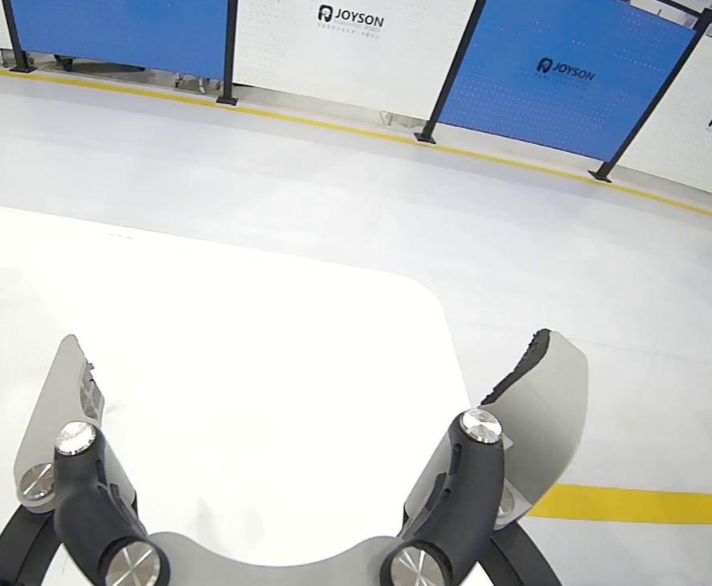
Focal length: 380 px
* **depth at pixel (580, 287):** 2008 mm.
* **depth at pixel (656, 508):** 1280 mm.
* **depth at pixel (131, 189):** 1553 mm.
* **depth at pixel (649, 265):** 2405 mm.
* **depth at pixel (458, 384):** 364 mm.
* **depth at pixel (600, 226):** 2607 mm.
